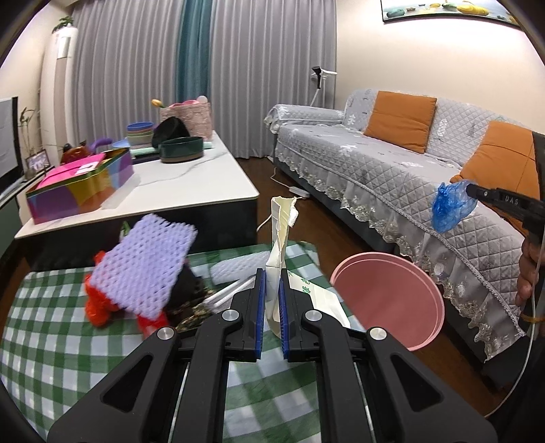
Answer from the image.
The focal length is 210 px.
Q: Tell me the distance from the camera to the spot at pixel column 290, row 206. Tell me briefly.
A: 0.14 m, roughly.
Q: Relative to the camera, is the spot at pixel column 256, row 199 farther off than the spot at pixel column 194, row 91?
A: no
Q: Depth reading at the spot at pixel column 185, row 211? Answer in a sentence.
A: It's roughly 0.32 m from the lens.
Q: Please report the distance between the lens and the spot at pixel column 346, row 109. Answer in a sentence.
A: The spot at pixel column 346, row 109 sits about 1.68 m away.
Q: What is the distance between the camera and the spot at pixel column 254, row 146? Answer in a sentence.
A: It's 2.16 m away.
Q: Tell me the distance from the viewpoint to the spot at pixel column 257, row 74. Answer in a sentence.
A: It's about 1.74 m away.
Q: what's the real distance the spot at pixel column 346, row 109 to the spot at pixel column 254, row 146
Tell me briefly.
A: approx 1.03 m
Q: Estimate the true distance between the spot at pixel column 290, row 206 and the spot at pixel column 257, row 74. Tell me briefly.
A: Just about 2.20 m.
